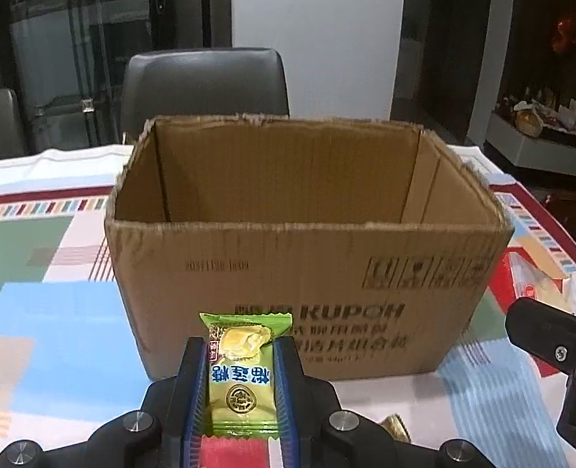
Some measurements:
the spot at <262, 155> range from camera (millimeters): 315
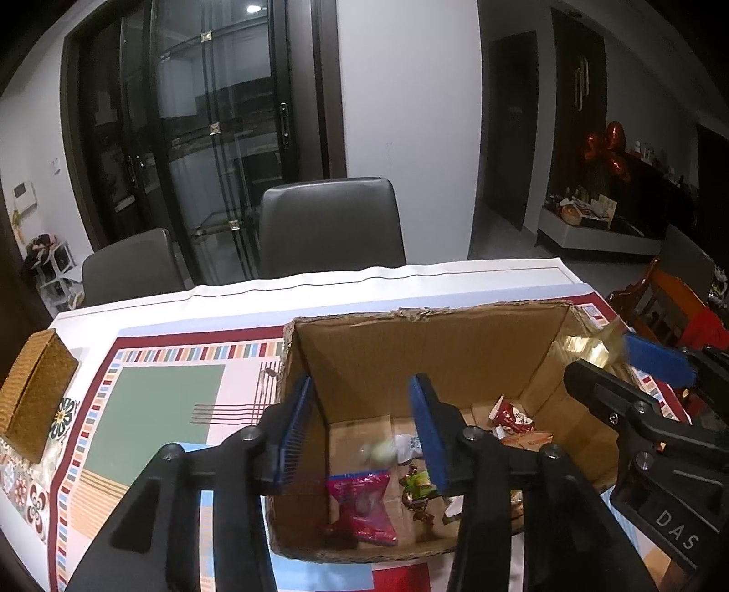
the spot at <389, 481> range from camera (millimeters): 220
